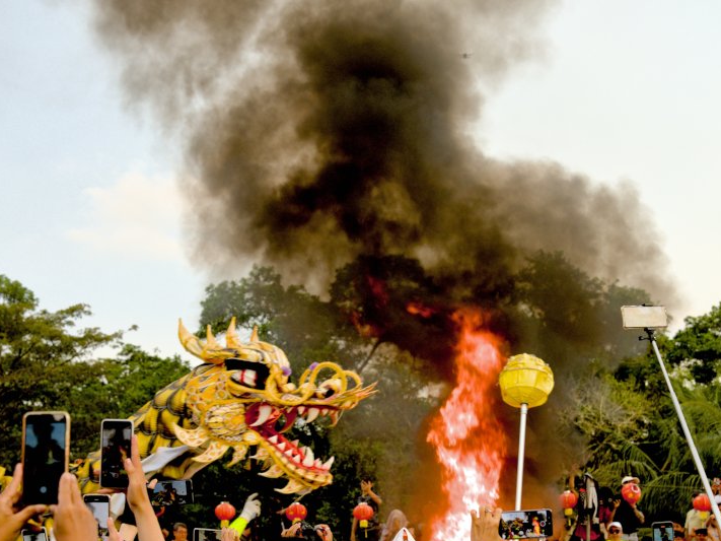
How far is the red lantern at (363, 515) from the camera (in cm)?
1337.5
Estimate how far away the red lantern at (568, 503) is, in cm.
1260.9
